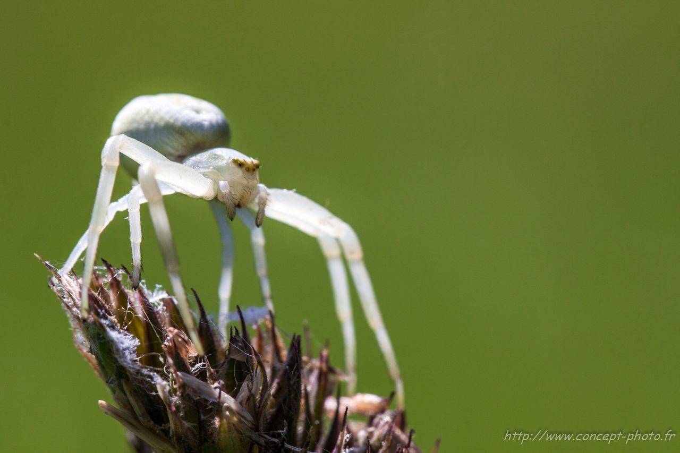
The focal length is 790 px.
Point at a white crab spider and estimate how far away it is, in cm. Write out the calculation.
Position in the image: (228, 184)
Edges: (111, 137), (402, 385)
Size in pixels = sqrt((402 - 111)^2 + (385 - 137)^2) = 382 px
Physical size ≈ 1.7 cm
Depth = focal length * physical size / size in pixels = 790 * 1.7 / 382 = 3.5 cm
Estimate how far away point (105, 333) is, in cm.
2.8
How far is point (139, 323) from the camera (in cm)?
3.0
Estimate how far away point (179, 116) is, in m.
0.04
